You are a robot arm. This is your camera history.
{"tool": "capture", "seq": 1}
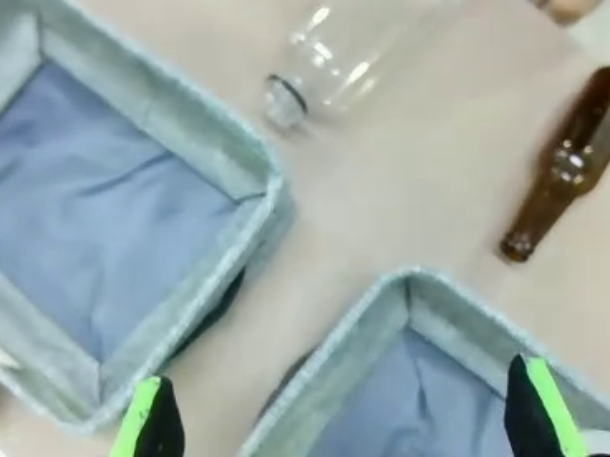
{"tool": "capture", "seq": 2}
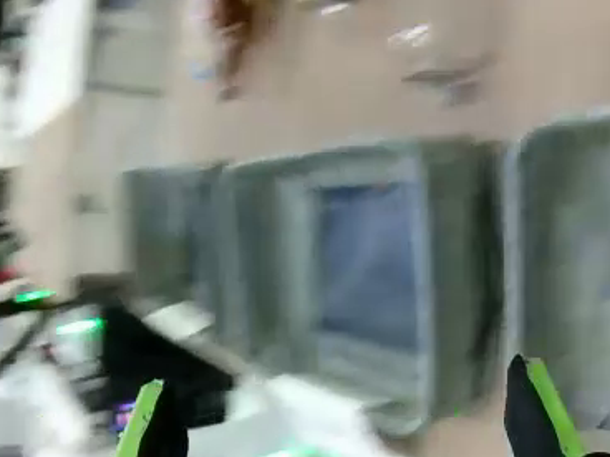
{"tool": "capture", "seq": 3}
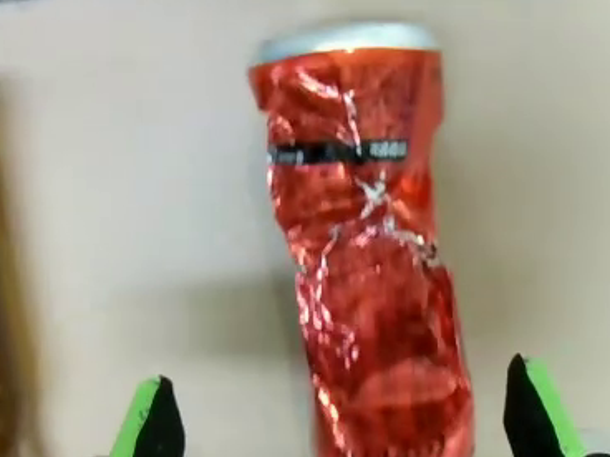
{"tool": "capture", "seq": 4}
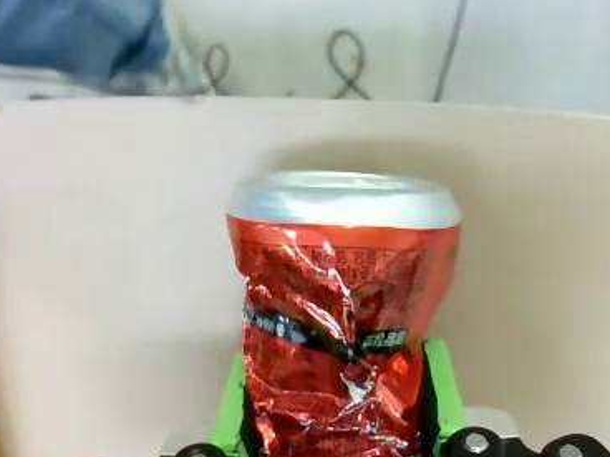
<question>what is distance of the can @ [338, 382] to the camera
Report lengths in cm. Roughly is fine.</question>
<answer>Approximately 12 centimeters.</answer>
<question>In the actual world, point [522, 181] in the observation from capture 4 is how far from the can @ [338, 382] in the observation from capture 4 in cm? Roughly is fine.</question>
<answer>I get 7 centimeters.</answer>
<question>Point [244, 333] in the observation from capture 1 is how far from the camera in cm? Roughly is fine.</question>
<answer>It's about 45 centimeters away.</answer>
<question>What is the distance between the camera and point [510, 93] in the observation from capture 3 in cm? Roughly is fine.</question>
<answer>Roughly 17 centimeters from the viewpoint.</answer>
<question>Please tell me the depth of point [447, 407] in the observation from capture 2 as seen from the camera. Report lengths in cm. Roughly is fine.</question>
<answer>Maybe 44 centimeters.</answer>
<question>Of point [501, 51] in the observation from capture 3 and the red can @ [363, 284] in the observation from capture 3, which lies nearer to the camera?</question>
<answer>Closer: the red can @ [363, 284] in the observation from capture 3</answer>
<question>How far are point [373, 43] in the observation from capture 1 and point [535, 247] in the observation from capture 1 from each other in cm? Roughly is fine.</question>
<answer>Around 22 centimeters, point to point.</answer>
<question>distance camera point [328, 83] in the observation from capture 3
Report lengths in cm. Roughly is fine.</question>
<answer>I'd say 13 centimeters.</answer>
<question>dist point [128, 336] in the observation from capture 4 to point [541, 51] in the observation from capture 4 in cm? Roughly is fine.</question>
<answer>Estimated: 96 centimeters.</answer>
